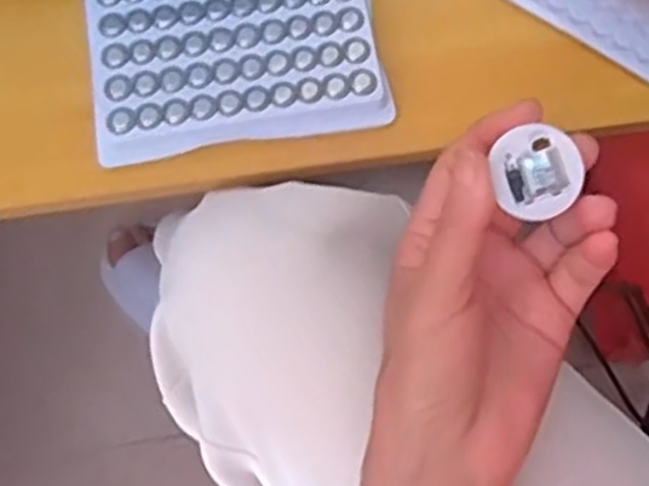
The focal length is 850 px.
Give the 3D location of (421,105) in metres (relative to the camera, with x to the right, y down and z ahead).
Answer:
(0.044, -0.062, 0.379)

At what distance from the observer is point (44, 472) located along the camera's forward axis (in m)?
0.894

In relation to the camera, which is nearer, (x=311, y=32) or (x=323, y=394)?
(x=323, y=394)

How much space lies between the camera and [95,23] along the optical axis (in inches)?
14.62

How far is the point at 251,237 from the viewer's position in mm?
341

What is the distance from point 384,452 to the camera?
0.300m

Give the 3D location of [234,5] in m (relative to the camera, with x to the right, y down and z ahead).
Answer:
(-0.040, -0.106, 0.371)

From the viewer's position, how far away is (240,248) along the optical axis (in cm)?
34.0

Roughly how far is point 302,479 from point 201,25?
195 millimetres

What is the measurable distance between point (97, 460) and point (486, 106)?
69.4cm

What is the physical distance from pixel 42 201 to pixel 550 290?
0.710 feet

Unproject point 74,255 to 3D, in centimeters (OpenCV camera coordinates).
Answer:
(-27.0, 1.2, 93.1)

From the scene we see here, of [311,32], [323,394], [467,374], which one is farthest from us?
[311,32]

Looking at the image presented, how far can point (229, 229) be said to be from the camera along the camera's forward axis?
1.131ft

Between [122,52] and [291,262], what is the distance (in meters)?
0.122

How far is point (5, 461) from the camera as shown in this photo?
871mm

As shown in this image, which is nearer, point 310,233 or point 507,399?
point 507,399

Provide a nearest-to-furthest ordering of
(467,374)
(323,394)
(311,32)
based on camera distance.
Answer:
(467,374) < (323,394) < (311,32)

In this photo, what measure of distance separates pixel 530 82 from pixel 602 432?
0.156 metres

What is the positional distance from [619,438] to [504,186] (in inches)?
5.96

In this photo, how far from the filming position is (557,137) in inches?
11.44

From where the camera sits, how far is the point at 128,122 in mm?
359
